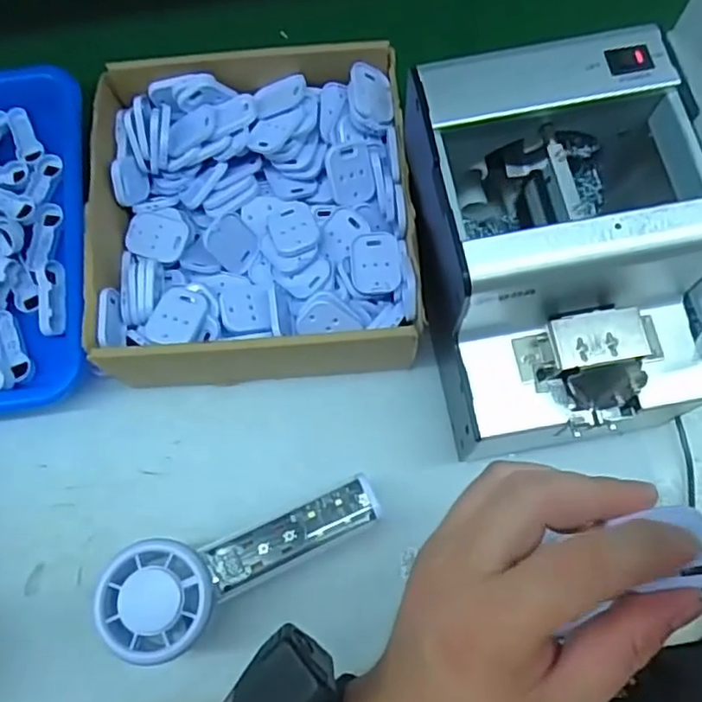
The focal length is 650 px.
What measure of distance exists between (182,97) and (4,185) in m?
0.151

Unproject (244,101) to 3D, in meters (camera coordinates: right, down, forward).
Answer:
(-0.069, -0.161, 0.418)

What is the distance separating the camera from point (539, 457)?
0.394m

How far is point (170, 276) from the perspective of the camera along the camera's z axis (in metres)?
0.413

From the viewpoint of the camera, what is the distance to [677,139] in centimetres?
31.1

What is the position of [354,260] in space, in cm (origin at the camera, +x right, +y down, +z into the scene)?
(0.2, -5.5, 39.4)

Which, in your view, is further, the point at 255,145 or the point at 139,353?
the point at 255,145

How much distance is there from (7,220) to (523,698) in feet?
1.360

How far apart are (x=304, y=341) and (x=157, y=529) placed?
14.6 cm

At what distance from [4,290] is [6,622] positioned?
0.671 ft

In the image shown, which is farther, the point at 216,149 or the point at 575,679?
the point at 216,149

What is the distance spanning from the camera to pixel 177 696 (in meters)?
0.375

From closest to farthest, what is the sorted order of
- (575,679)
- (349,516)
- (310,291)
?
(575,679)
(349,516)
(310,291)

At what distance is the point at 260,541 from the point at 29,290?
0.235 metres

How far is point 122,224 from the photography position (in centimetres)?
41.4

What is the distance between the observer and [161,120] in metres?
0.417

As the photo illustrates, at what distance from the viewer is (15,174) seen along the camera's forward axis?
46.2 cm

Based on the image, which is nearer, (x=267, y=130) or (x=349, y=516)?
(x=349, y=516)

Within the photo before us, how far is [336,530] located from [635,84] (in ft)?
0.889

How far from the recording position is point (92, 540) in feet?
1.267

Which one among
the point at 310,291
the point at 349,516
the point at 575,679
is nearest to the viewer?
the point at 575,679

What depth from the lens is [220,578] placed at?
343 millimetres

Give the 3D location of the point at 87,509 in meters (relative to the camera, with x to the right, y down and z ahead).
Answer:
(-0.159, 0.096, 0.390)
